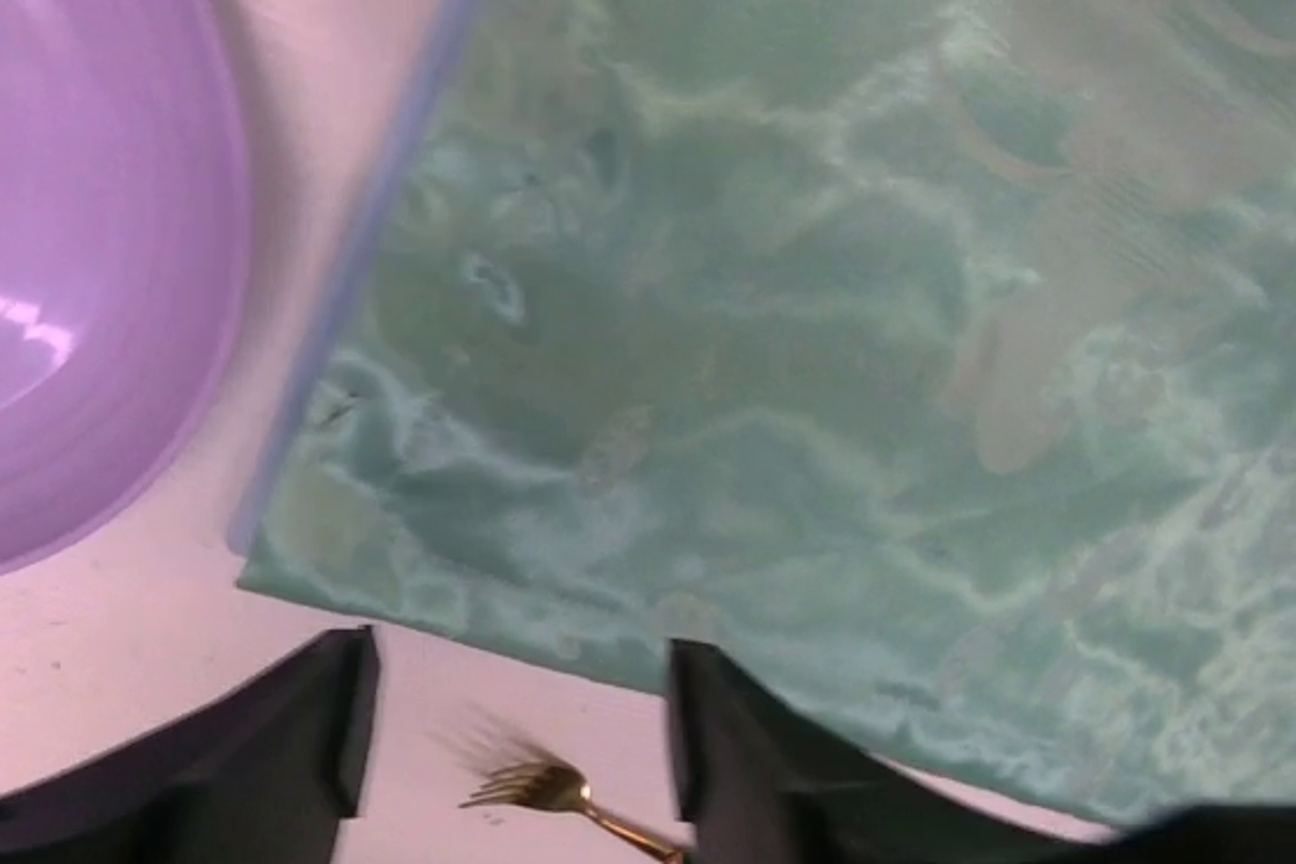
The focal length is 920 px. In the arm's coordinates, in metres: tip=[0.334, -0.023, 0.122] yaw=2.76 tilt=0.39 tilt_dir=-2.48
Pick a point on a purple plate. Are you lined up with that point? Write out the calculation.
Purple plate: pixel (29, 168)
Going straight down, the gripper lands at: (448, 407)
Error right in the picture ~ -0.086 m
Error up in the picture ~ 0.062 m
Picture right, in the arm's axes = (cos(yaw), sin(yaw)) = (cos(2.76), sin(2.76)) = (-0.928, 0.372)
Picture up, in the arm's axes = (-sin(yaw), cos(yaw)) = (-0.372, -0.928)
Move = error right * picture right + error up * picture up = -0.086 * (-0.928, 0.372) + 0.062 * (-0.372, -0.928) = (0.057, -0.090) m
New position = tip + move = (0.334, -0.023) + (0.057, -0.090) = (0.391, -0.113) m
Distance to move = sqrt(0.057**2 + (-0.090)**2) = 0.107 m
Lined up (within 0.02 m)? 0.107 >= 0.02, so no
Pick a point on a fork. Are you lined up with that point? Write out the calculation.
Fork: pixel (523, 776)
Going straight down, the gripper lands at: (448, 407)
Error right in the picture ~ 0.019 m
Error up in the picture ~ -0.143 m
Picture right, in the arm's axes = (cos(yaw), sin(yaw)) = (cos(2.76), sin(2.76)) = (-0.928, 0.372)
Picture up, in the arm's axes = (-sin(yaw), cos(yaw)) = (-0.372, -0.928)
Move = error right * picture right + error up * picture up = 0.019 * (-0.928, 0.372) + (-0.143) * (-0.372, -0.928) = (0.036, 0.140) m
New position = tip + move = (0.334, -0.023) + (0.036, 0.140) = (0.370, 0.117) m
Distance to move = sqrt(0.036**2 + 0.140**2) = 0.145 m
Lined up (within 0.02 m)? 0.145 >= 0.02, so no
